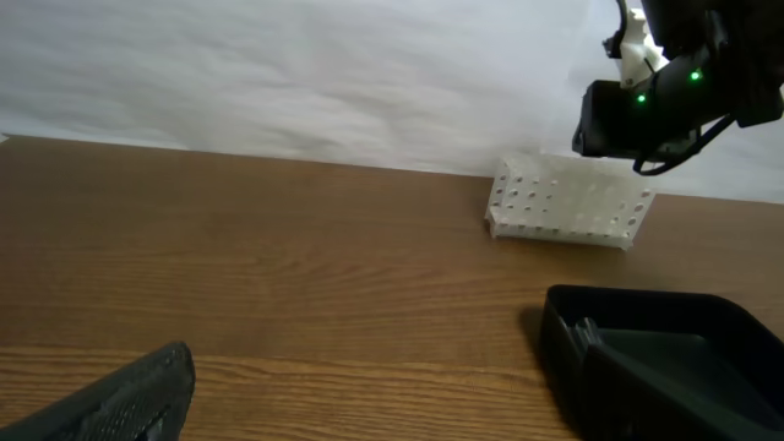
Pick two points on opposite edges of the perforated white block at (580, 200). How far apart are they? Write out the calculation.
True size ≈ 18.9 cm
Opposite edges: (490, 193), (648, 206)
Apparent size = sqrt((648 - 490)^2 + (206 - 193)^2) = 159 px
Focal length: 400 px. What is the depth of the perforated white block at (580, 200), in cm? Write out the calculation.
Depth = focal length * true size / apparent size = 400 * 18.9 / 159 = 47.5 cm
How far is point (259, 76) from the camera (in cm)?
55.9
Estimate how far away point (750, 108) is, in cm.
25.2
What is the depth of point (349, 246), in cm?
43.7
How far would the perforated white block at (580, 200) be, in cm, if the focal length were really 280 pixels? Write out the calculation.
Depth = focal length * true size / apparent size = 280 * 18.9 / 159 = 33.3 cm
